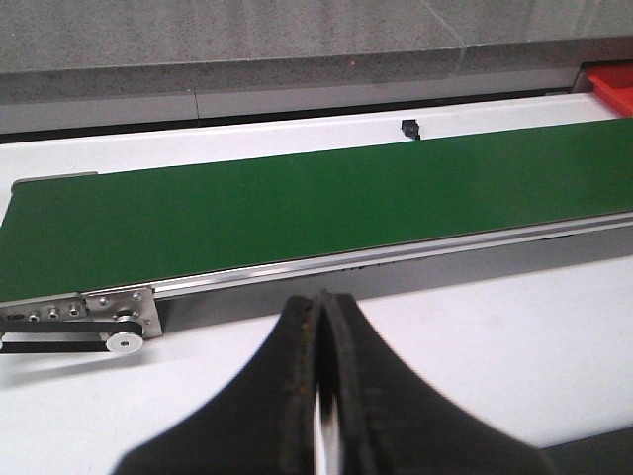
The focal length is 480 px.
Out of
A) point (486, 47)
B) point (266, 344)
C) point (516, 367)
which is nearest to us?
point (266, 344)

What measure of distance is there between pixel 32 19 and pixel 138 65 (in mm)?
220

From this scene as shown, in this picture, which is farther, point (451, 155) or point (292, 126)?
point (292, 126)

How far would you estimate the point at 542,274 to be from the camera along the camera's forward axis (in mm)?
497

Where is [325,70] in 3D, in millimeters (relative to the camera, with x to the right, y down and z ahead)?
(12, -195, 653)

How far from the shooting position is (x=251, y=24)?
2.296 ft

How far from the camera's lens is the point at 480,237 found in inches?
17.43

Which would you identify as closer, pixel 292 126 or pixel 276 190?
pixel 276 190

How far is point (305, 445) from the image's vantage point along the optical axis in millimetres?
66

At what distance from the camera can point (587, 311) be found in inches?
18.28

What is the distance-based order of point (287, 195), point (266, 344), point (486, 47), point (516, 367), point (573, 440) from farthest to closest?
point (486, 47) > point (287, 195) > point (516, 367) > point (573, 440) > point (266, 344)

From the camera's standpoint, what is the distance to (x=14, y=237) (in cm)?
42.1

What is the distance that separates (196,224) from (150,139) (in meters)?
0.262

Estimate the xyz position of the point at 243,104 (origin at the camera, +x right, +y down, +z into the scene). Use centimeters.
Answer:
(-10.2, -15.4, 67.1)

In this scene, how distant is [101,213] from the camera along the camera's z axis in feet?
1.463

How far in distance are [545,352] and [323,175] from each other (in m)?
0.261

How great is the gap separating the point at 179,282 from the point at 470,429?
1.173 ft

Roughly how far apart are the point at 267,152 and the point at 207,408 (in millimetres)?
578

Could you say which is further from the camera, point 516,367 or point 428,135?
point 428,135

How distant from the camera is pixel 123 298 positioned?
38.7 centimetres

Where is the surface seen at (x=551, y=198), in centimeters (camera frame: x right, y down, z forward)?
(22.9, -1.7, 47.8)

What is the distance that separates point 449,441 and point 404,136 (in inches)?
25.01

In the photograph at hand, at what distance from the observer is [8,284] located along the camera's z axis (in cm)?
38.2
